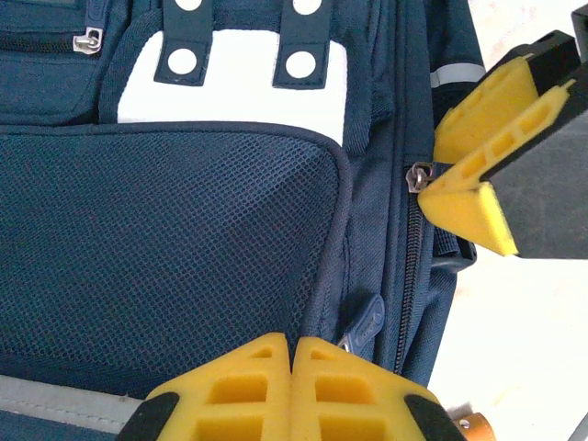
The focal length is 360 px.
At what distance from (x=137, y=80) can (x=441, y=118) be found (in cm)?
15.8

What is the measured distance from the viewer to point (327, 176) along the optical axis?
0.464 feet

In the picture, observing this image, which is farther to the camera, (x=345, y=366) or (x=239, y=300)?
(x=239, y=300)

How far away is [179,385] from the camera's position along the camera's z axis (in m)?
0.067

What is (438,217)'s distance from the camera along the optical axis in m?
0.144

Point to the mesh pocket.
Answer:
[165, 248]

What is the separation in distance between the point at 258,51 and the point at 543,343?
0.997ft

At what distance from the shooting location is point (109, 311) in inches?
5.27

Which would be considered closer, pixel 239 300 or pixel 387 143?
pixel 239 300

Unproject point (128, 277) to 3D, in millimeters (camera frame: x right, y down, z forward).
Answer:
(-61, 20, 138)

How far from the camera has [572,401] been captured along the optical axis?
0.944 feet

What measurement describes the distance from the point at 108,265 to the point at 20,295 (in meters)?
0.037

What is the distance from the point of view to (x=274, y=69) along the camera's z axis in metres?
0.172

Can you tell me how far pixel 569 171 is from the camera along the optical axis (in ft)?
0.349

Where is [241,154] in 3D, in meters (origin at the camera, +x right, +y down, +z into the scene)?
(-0.020, -0.029, 0.152)

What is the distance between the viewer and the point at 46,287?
141mm

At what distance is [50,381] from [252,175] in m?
0.106

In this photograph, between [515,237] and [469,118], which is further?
[469,118]
